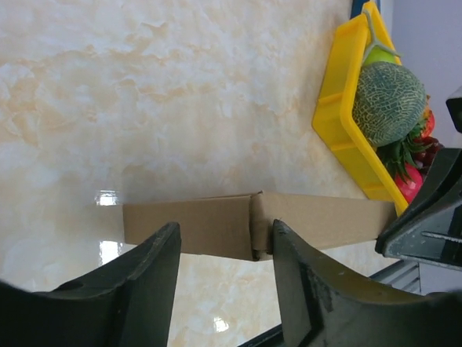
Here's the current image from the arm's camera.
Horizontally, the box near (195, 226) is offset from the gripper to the left.
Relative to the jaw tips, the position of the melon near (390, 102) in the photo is higher.
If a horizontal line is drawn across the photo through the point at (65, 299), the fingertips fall above it.
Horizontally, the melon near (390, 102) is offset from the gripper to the right.
